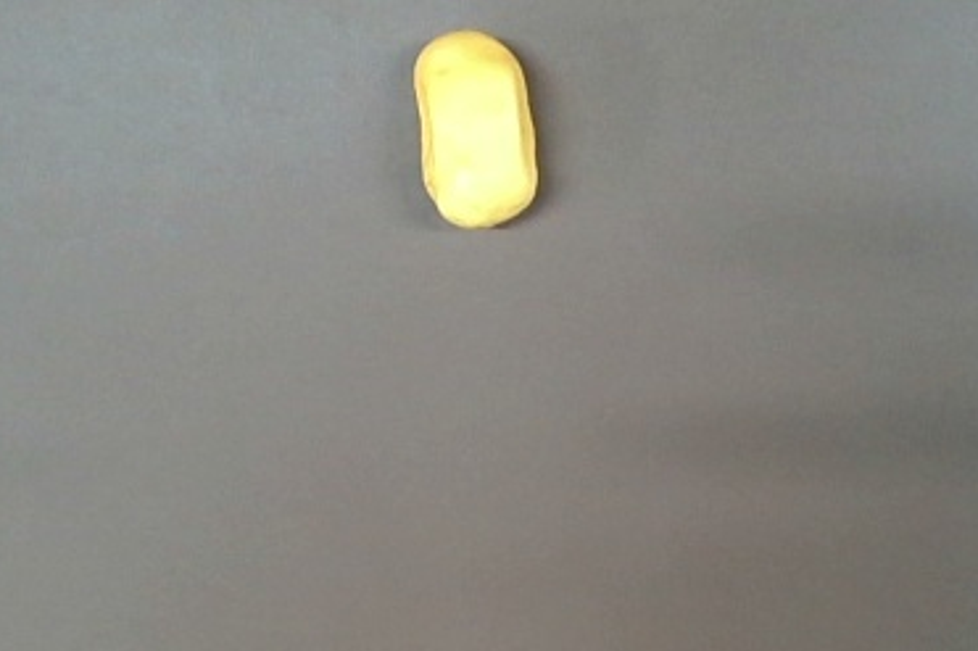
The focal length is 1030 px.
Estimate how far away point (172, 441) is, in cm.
58.9
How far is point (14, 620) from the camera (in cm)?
63.3
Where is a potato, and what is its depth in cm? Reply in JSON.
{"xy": [473, 130], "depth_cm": 47.1}
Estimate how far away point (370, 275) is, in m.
0.553
